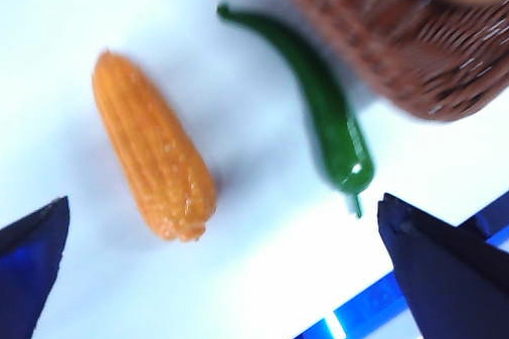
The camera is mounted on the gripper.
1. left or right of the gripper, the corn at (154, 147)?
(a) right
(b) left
(b) left
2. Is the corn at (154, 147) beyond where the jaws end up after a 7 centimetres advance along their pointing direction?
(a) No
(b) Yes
(b) Yes
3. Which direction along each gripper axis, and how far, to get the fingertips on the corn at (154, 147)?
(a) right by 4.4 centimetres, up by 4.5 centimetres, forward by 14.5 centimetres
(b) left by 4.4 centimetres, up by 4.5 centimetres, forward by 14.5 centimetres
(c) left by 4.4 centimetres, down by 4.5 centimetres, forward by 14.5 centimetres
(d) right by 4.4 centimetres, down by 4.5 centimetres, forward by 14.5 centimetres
(c) left by 4.4 centimetres, down by 4.5 centimetres, forward by 14.5 centimetres
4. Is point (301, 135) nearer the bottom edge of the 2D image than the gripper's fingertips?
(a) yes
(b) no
(b) no
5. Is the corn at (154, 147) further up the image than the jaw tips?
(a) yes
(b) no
(a) yes
